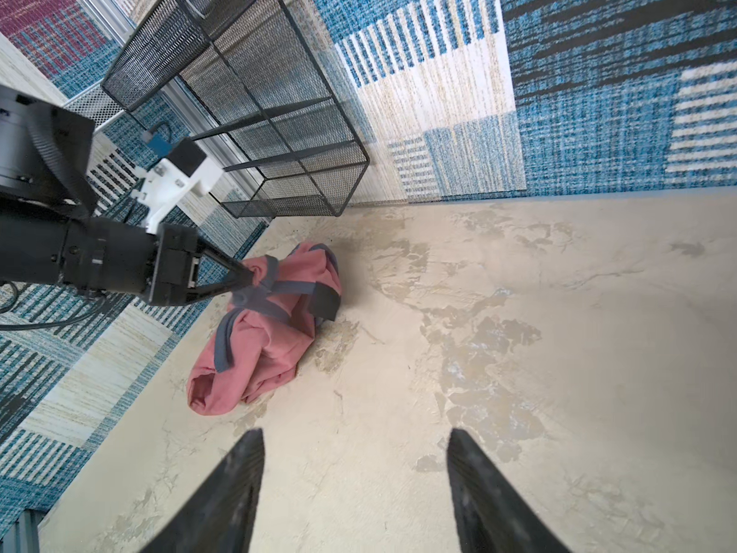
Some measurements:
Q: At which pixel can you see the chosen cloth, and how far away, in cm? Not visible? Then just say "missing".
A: (262, 344), 38.8 centimeters
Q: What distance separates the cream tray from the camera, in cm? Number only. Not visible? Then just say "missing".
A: missing
